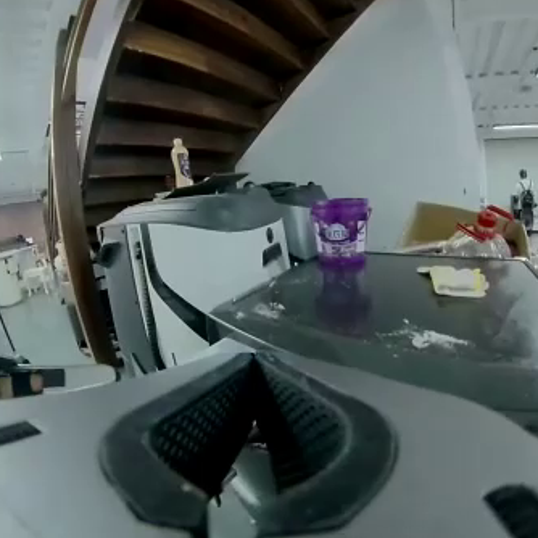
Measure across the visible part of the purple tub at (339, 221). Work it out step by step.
True size ~ 13.3 cm
Edge pixels: (314, 232), (364, 232)
Size in pixels = 364 - 314 = 50 px
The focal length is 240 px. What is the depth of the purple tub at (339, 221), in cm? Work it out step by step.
Distance from the camera = focal length * true size / size in pixels = 240 * 13.3 / 50 = 63.8 cm
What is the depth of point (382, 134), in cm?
136.6
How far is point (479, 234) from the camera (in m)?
0.584
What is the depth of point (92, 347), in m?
1.360
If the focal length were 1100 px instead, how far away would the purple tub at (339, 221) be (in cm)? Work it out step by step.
Distance from the camera = focal length * true size / size in pixels = 1100 * 13.3 / 50 = 292.6 cm
